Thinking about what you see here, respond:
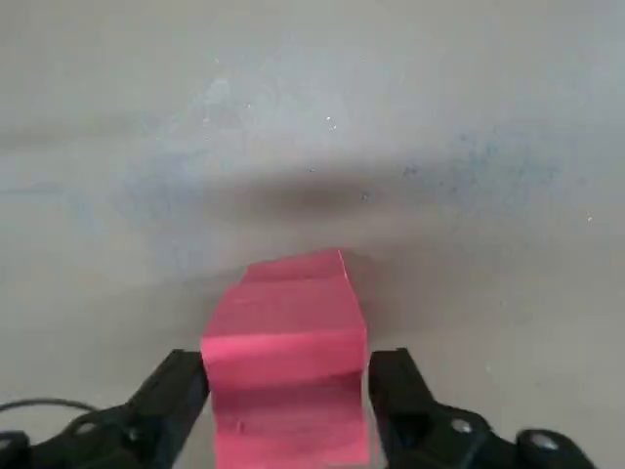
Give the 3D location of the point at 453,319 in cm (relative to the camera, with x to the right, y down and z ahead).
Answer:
(9.8, 5.8, 26.7)

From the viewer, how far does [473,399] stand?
0.281m

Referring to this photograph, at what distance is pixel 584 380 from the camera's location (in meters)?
0.281

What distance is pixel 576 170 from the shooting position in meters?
0.247

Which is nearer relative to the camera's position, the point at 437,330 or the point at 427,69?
the point at 427,69

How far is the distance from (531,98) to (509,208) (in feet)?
0.232

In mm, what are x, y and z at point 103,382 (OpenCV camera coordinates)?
(-153, 104, 269)

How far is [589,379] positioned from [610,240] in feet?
0.350

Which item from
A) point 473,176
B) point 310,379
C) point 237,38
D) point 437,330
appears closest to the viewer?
point 310,379

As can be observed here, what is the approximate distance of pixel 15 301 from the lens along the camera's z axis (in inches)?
10.02

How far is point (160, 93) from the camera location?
23.0 cm

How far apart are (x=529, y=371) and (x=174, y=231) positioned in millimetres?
274

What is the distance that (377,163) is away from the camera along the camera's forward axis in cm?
24.2

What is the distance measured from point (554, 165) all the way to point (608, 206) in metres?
0.050

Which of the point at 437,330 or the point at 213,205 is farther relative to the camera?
the point at 437,330

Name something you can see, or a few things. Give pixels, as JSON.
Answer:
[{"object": "red block", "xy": [289, 322]}]

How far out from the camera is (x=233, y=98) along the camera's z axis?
9.11 inches

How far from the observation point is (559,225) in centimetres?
25.5
